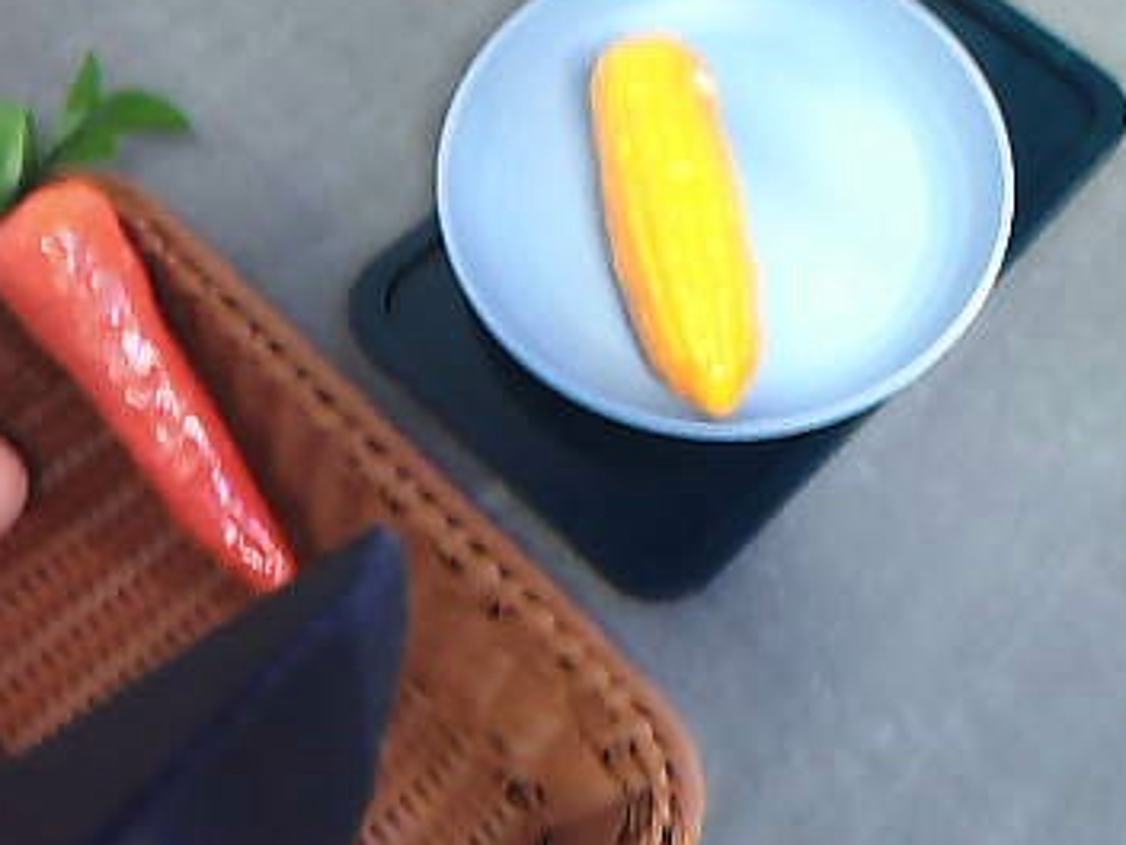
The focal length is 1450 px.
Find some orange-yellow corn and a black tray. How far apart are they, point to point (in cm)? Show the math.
Orange-yellow corn: at (679, 222), depth ≈ 49.1 cm
Black tray: at (666, 516), depth ≈ 47.4 cm
Difference across the image ≈ 9.6 cm
Depth difference = 49.1 - 47.4 = 1.7 cm
Total distance = √(difference across the image² + depth difference²) = √(9.6² + 1.7²) = 9.7 cm
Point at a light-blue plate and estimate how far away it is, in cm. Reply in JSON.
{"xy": [887, 129], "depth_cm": 55.3}
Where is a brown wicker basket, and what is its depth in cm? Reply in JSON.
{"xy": [123, 644], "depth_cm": 44.0}
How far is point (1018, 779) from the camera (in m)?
0.440
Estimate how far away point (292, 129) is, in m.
0.550
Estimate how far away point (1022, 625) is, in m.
0.464
